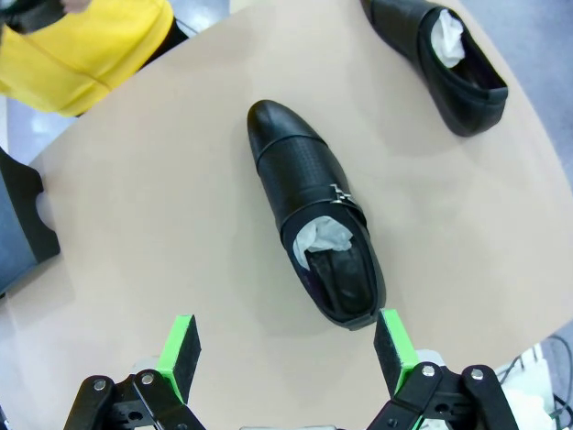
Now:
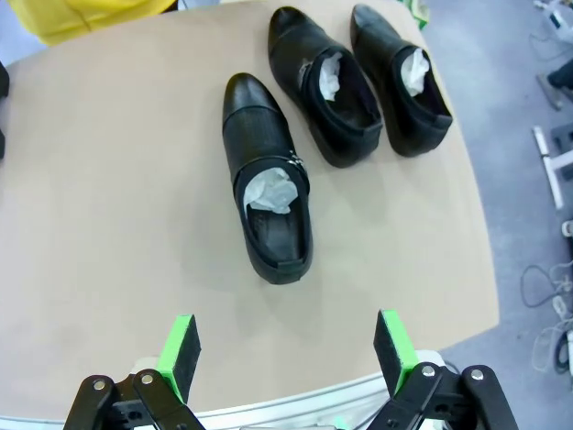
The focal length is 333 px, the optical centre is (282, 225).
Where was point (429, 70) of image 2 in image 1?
[464, 30]
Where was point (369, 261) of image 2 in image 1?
[451, 268]
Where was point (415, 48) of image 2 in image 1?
[440, 9]
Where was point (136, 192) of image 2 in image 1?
[194, 255]
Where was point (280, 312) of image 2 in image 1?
[367, 342]
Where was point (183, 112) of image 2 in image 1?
[215, 159]
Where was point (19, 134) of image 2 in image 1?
[67, 224]
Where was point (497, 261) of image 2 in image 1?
out of view
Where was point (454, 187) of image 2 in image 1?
[528, 155]
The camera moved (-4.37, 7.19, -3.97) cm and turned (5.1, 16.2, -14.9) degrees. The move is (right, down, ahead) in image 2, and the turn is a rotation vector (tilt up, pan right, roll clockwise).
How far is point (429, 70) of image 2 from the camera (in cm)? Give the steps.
In image 1: (464, 30)
Lens distortion: too large to triangulate
Depth by eye ~ 39.3 cm
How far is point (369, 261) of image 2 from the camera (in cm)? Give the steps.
In image 1: (451, 268)
Lens distortion: too large to triangulate
Depth by eye ~ 42.5 cm
